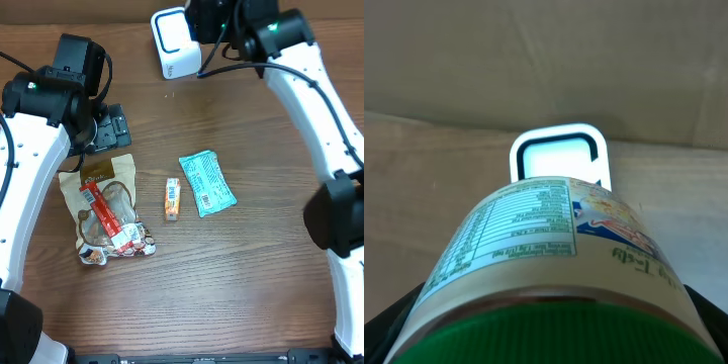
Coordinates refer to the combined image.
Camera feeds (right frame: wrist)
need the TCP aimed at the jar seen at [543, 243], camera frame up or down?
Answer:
up
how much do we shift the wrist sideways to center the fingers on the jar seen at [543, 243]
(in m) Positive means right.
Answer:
-0.003
